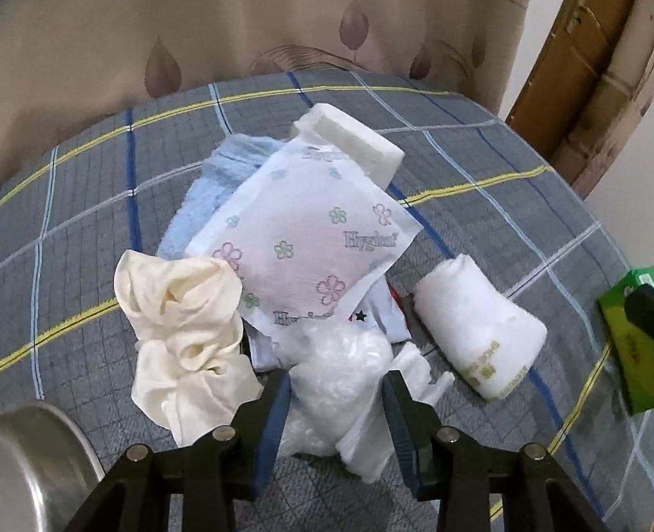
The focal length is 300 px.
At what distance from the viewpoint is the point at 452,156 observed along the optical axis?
0.977 feet

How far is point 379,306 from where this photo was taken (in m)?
0.150

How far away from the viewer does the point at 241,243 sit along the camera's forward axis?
131mm

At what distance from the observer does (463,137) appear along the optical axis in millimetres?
332

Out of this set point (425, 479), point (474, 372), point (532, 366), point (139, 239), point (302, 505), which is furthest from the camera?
point (139, 239)

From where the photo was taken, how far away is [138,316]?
0.371 ft

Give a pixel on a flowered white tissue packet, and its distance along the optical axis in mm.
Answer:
(307, 234), 136 mm

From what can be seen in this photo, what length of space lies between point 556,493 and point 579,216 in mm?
394

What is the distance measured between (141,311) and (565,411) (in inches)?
10.57

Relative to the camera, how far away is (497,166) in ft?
1.006

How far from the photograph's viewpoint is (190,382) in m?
0.110

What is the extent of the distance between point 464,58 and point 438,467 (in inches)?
24.86

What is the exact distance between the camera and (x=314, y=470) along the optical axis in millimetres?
119

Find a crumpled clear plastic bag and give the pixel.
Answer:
[336, 380]

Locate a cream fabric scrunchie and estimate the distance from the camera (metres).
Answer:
(185, 331), 0.107 metres

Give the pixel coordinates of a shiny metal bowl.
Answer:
(30, 477)

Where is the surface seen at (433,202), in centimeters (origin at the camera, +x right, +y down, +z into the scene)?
(9.1, -5.6, 24.3)

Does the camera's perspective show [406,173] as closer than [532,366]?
No

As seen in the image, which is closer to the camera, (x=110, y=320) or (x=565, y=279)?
(x=110, y=320)

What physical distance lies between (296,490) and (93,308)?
0.166 metres

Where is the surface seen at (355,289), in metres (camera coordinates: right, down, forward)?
(0.014, 0.011, 0.142)
